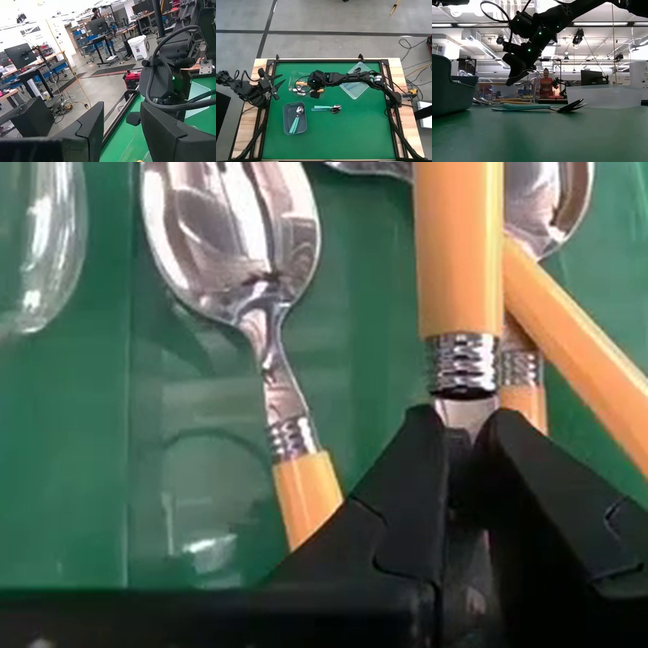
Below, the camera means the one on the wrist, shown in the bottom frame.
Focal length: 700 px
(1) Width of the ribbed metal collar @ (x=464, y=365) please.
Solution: 1.1 cm
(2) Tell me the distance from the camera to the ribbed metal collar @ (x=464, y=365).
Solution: 10.3 cm
